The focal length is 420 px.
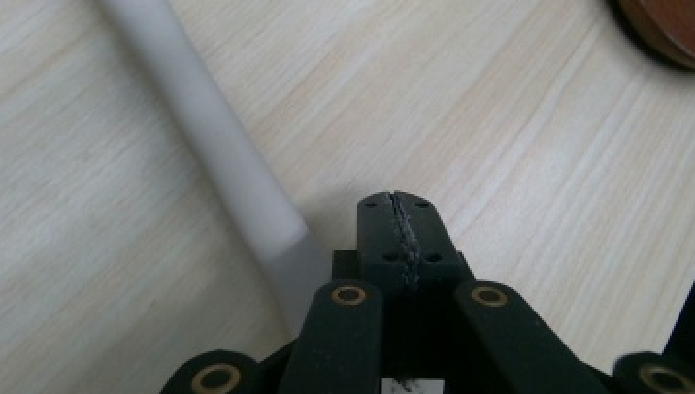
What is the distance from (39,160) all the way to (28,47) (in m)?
0.029

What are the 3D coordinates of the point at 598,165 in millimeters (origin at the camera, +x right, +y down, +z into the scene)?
(88, -11, 145)

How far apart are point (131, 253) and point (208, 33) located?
2.46 inches

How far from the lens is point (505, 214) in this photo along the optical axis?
13.2 cm

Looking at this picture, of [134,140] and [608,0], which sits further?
[608,0]

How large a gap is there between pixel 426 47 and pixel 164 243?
0.098 m

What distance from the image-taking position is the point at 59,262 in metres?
0.099

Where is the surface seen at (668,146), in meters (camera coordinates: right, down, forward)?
(0.122, -0.019, 0.156)

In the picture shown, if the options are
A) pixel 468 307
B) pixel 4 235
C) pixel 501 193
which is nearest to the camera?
pixel 468 307

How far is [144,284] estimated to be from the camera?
0.338 ft

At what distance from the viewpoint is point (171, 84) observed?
109mm

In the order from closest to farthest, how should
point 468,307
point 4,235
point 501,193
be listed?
point 468,307 → point 4,235 → point 501,193

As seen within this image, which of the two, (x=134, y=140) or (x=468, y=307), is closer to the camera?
(x=468, y=307)

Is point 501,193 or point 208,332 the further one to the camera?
point 501,193

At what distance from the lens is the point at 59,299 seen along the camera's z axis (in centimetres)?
9.7

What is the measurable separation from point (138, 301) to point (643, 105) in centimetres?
18.1

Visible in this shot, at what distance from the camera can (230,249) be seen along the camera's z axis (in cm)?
11.0

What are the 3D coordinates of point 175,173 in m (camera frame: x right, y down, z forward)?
(-0.044, -0.006, 0.110)

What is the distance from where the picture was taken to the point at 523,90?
0.467ft

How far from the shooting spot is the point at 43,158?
0.102 metres

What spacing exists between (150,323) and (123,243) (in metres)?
0.020

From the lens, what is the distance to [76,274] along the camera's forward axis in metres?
0.100

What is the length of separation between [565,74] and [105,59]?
0.479 feet
